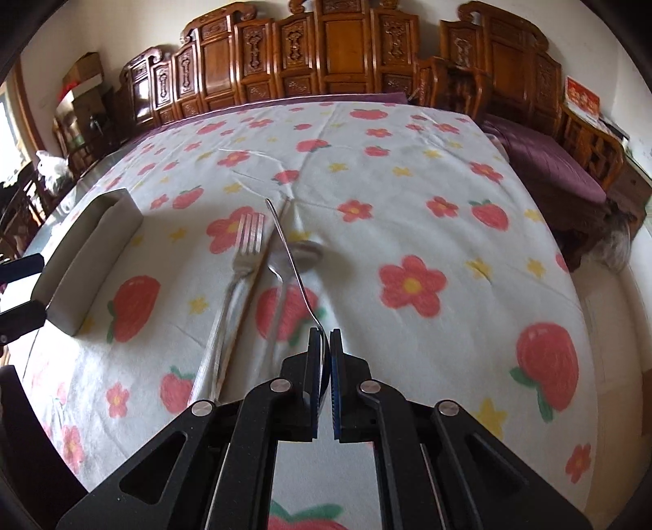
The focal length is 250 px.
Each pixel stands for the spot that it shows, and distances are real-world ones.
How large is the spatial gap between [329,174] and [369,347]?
8.52 inches

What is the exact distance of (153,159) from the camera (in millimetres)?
449

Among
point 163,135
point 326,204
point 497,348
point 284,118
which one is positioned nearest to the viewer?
point 497,348

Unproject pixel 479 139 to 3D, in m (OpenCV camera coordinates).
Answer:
(0.295, -0.259, 0.360)

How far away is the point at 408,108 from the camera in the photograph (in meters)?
0.462

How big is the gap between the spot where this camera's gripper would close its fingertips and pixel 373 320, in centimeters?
5.4

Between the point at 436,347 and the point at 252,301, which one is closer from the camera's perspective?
the point at 436,347

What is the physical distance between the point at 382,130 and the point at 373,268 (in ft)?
1.010

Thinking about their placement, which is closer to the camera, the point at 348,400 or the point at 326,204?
the point at 348,400

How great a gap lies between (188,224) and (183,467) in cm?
27.6

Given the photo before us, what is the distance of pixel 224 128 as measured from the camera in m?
0.477

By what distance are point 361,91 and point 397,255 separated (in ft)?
3.713

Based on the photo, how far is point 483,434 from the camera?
51 millimetres

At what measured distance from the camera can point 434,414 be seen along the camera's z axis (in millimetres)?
65

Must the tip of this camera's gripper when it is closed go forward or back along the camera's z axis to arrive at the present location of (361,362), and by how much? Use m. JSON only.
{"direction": "back", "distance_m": 0.031}

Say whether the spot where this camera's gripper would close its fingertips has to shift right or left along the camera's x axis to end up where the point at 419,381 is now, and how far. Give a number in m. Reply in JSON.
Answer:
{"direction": "right", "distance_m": 0.059}

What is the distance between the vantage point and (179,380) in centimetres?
15.3

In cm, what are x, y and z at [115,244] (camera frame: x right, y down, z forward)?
(-26.8, -4.0, 23.8)

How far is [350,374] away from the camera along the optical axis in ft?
0.296

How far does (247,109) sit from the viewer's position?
0.952 meters

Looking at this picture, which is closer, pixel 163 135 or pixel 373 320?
pixel 373 320

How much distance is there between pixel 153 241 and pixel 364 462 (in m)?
0.307

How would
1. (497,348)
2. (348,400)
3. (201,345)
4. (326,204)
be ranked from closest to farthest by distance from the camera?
(348,400) → (497,348) → (201,345) → (326,204)

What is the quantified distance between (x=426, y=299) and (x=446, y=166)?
0.720ft

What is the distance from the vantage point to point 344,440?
0.067 meters

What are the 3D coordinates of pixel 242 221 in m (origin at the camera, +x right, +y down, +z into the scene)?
(-0.087, -0.056, 0.250)

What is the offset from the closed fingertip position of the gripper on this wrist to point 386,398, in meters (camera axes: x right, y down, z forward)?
(0.019, 0.004, -0.056)
